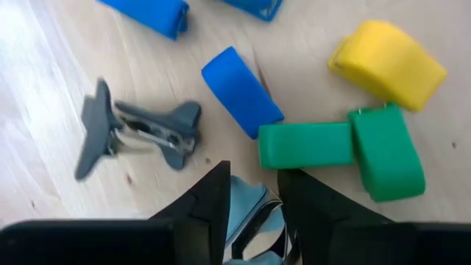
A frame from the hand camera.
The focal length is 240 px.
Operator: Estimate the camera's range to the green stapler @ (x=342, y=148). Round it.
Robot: 4 in
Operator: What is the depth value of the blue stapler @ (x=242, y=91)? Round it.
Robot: 4 in
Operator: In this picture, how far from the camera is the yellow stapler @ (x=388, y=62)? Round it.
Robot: 3 in
